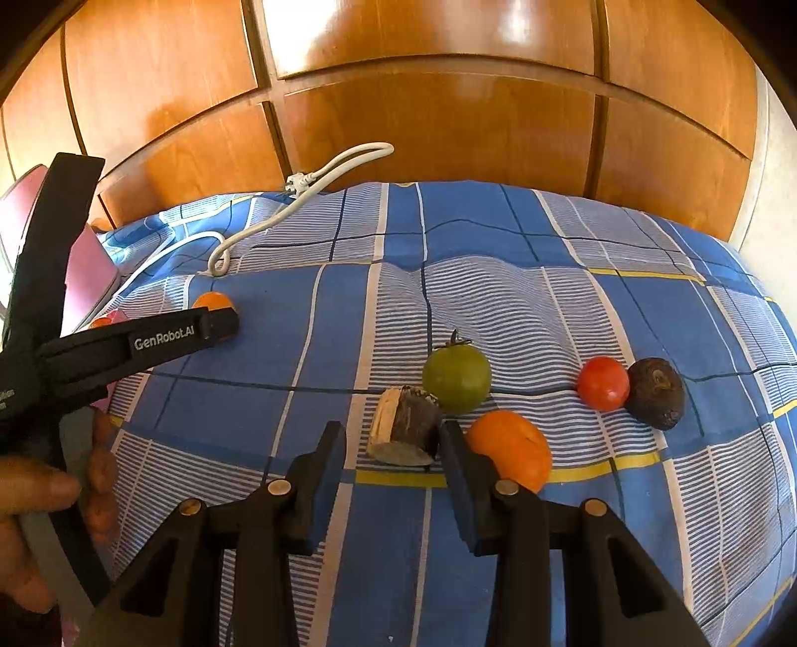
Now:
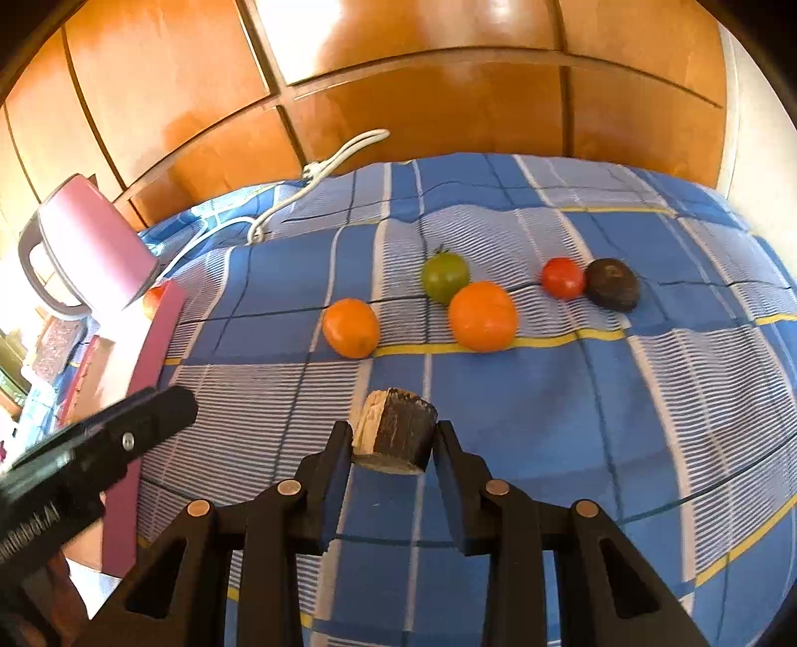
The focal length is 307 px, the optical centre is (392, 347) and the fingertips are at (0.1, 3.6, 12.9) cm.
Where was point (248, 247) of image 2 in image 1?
[210, 278]
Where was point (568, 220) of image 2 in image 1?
[599, 286]
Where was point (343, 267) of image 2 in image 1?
[321, 326]
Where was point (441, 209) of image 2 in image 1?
[449, 258]
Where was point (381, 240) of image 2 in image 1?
[374, 294]
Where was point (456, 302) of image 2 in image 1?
[476, 431]
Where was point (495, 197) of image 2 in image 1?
[515, 246]
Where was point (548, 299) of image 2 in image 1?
[582, 411]
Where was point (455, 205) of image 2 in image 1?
[466, 255]
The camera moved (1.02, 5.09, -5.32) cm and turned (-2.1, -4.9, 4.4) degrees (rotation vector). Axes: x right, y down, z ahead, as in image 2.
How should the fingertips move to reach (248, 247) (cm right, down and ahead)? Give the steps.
Match in image 1: (210, 278)
Lens distortion: too large to triangulate
Depth ≈ 28.4 cm
Right of the camera ≈ -15.1 cm
Down from the camera ≈ -10.5 cm
From the fingertips = (right, down, depth) - fingertips = (-15.1, -10.5, 28.4) - (0.1, 3.6, 12.9) = (-15.2, -14.1, 15.5) cm
Between the fingers? no
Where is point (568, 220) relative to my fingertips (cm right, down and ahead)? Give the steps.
Match in image 1: (599, 286)
Lens distortion: noticeable, but triangulation still works here
Corrected for the turn = (599, 286) rotated by (2.1, 4.9, -4.4) degrees = (636, 252)
Parallax in x = 636 - 568 = 68 px
Pixels from centre = 636 - 392 = 244 px
Depth = (focal length × move right - pixels from centre × move ahead) / parallax = (307 × 1.02 - 244 × (-5.32)) / 68 = (313.14 - (-1298.08)) / 68 = 1611.22 / 68 = 23.7 cm
Right of the camera ≈ 16.6 cm
Down from the camera ≈ -12.0 cm
From the fingertips = (right, down, depth) - fingertips = (16.6, -12.0, 23.7) - (0.1, 3.6, 12.9) = (16.5, -15.6, 10.8) cm
Between the fingers? no
